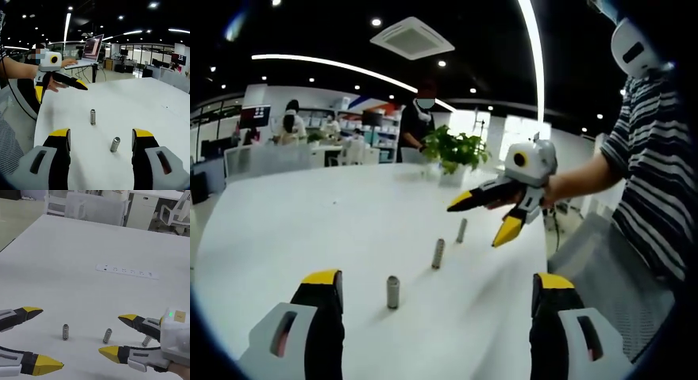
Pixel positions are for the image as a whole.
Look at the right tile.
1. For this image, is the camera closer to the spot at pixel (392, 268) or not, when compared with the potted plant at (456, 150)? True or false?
true
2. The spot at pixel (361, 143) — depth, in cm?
256.3 cm
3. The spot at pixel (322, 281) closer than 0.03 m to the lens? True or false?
false
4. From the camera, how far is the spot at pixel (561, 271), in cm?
28.3 cm
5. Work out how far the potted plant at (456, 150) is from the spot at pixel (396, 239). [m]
0.656 m
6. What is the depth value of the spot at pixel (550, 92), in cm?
266.1 cm
